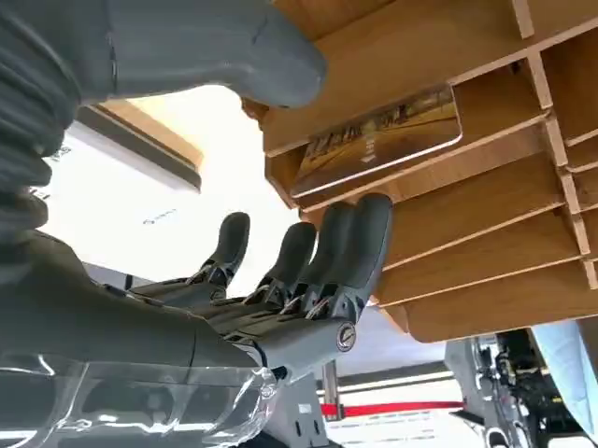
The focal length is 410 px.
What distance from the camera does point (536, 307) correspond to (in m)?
0.20

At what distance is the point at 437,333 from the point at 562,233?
88mm

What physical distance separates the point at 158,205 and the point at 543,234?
25.1 cm

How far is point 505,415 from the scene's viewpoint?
71.55 inches

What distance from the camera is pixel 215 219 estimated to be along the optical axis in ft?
1.21

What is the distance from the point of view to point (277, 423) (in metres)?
1.35

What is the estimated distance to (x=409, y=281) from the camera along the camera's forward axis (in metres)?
0.21

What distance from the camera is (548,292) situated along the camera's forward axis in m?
0.20

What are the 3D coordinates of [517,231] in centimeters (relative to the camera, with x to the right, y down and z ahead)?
(10.5, 0.3, 18.7)

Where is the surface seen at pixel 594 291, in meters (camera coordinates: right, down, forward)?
(0.143, 0.033, 0.185)

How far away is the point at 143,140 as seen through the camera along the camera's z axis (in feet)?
0.85

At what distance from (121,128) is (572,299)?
264 mm

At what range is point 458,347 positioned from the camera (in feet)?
11.19

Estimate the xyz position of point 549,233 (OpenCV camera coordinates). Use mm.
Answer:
(116, 4, 178)

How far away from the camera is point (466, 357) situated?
3332 mm
